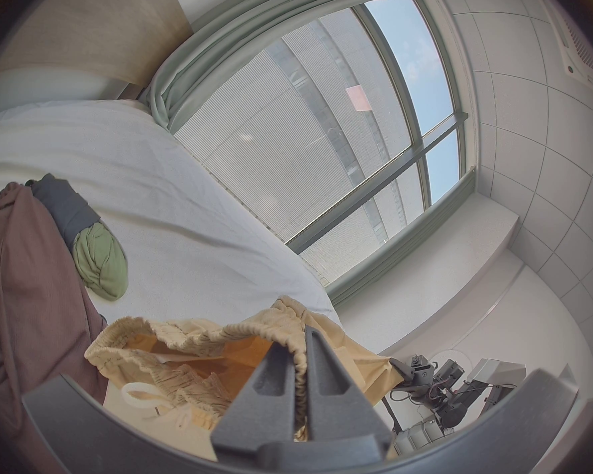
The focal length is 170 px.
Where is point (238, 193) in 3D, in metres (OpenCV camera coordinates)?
(-0.441, -0.332, 1.259)

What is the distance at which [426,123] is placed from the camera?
4.455 ft

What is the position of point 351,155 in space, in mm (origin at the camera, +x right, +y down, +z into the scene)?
(464, -692, 1361)

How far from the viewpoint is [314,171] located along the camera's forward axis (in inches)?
53.27

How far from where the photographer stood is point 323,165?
1344 mm

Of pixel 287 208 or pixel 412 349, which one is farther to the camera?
pixel 412 349

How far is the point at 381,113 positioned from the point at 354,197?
2.613ft

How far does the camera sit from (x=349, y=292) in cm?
200.4

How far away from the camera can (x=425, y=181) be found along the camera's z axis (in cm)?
169.4

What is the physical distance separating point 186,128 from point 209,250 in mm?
934

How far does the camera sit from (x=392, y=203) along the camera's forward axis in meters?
1.692

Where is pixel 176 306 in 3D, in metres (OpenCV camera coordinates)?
(-0.250, 0.143, 0.300)

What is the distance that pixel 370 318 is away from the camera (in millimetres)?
1864

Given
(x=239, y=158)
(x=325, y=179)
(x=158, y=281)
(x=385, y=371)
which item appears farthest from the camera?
(x=325, y=179)

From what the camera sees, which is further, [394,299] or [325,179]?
[394,299]

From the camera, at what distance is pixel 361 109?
1.153 m

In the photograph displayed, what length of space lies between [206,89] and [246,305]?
42.96 inches

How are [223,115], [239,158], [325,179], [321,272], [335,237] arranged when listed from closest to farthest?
[223,115] < [239,158] < [325,179] < [335,237] < [321,272]

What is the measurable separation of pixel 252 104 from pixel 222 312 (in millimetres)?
1200

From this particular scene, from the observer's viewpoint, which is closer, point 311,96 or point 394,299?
point 311,96

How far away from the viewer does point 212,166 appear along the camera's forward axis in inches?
42.99

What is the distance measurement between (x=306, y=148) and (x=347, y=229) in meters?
0.848

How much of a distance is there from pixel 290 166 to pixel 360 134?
0.664m
